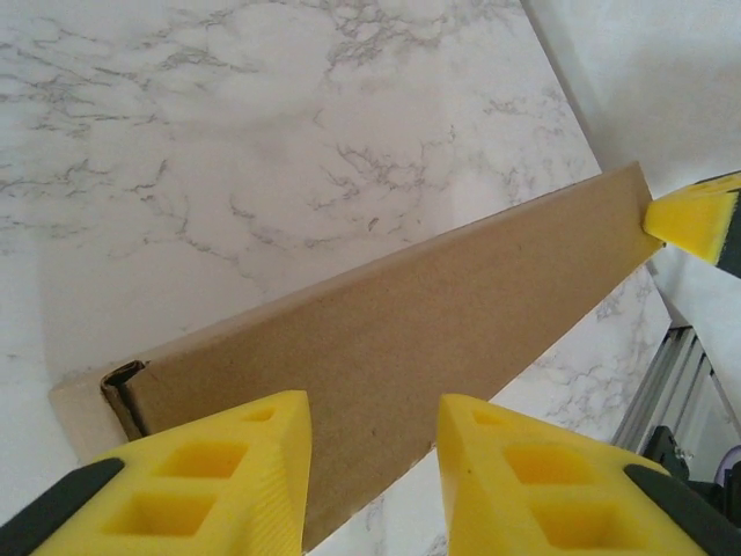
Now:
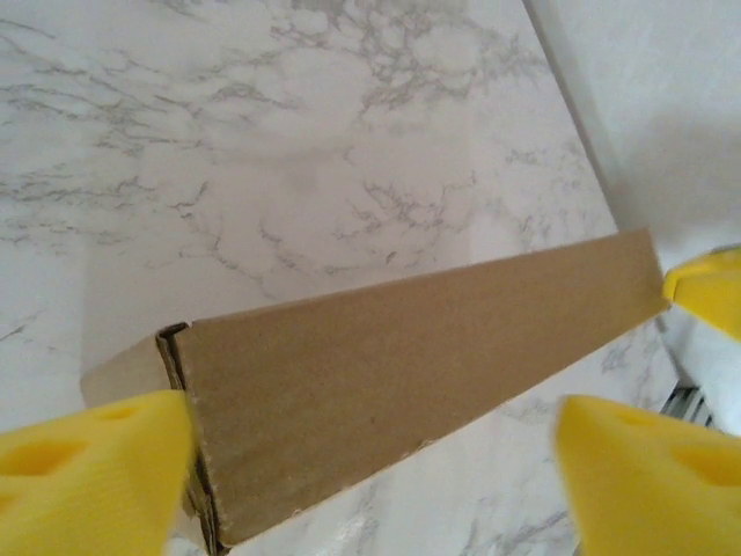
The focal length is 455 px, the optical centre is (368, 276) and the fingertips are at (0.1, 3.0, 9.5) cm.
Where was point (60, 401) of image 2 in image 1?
[28, 411]
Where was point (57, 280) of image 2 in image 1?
[8, 282]
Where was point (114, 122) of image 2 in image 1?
[52, 100]
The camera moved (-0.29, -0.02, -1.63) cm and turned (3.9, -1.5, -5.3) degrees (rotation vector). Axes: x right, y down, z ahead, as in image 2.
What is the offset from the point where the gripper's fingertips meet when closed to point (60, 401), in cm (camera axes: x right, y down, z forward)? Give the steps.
Match in image 1: (28, 411)
Lens distortion: small
Corrected for the turn = (28, 411) rotated by (-3.9, 1.5, 5.3) degrees = (27, 411)
Parallax in x = 27 - 60 = -33 px
Pixels from centre = 27 - 368 = -341 px
Depth = (focal length * move right - pixels from centre * move ahead) / parallax = (455 * (-0.29) - (-341) * (-1.63)) / (-33) = (-131.95 - 555.83) / (-33) = -687.78 / (-33) = 20.8 cm
Right of the camera ≈ -14.3 cm
Down from the camera ≈ 5.8 cm
From the fingertips = (right, down, depth) - fingertips = (-14.3, 5.8, 20.8) - (0.1, 3.0, 9.5) = (-14.4, 2.8, 11.3) cm
Between the fingers? no
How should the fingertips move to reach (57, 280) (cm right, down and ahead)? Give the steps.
Match in image 1: (8, 282)
Lens distortion: small
Corrected for the turn = (8, 282) rotated by (-3.9, 1.5, 5.3) degrees = (26, 280)
Parallax in x = 26 - 57 = -31 px
Pixels from centre = 26 - 368 = -342 px
Depth = (focal length * move right - pixels from centre * move ahead) / parallax = (455 * (-0.29) - (-342) * (-1.63)) / (-31) = (-131.95 - 557.46) / (-31) = -689.41 / (-31) = 22.2 cm
Right of the camera ≈ -15.4 cm
Down from the camera ≈ 0.2 cm
From the fingertips = (right, down, depth) - fingertips = (-15.4, 0.2, 22.2) - (0.1, 3.0, 9.5) = (-15.5, -2.8, 12.7) cm
Between the fingers? no
